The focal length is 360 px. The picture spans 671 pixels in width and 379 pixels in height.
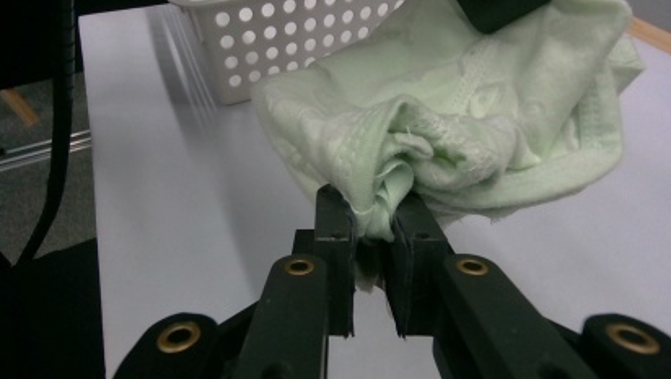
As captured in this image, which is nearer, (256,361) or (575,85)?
(256,361)

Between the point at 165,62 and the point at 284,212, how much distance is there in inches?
7.78

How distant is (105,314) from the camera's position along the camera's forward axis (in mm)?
170

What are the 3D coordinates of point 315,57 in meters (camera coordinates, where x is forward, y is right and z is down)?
(0.269, -0.016, -0.101)

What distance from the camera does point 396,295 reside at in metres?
0.082

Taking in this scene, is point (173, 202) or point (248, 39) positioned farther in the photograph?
point (248, 39)

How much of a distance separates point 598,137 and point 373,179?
61 mm

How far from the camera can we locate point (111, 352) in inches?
6.26

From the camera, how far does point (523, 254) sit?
19.7 cm

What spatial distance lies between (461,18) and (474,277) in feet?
0.288

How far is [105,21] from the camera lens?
34.7 centimetres

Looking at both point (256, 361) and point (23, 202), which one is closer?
point (256, 361)

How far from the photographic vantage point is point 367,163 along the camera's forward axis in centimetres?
8.4

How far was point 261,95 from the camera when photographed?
0.112 m

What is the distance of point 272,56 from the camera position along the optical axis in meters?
0.252

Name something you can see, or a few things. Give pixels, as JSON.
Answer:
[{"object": "cloth", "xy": [478, 114]}]

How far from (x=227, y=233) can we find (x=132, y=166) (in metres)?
0.087

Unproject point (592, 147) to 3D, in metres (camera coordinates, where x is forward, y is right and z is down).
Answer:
(0.092, 0.067, -0.011)
